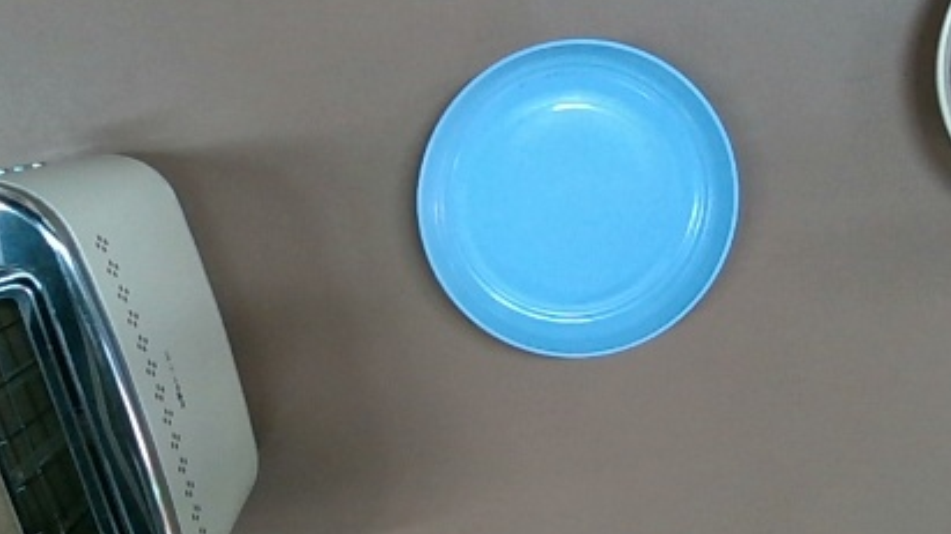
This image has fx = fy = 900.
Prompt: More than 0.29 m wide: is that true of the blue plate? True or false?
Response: False

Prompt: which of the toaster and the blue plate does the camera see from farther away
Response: blue plate

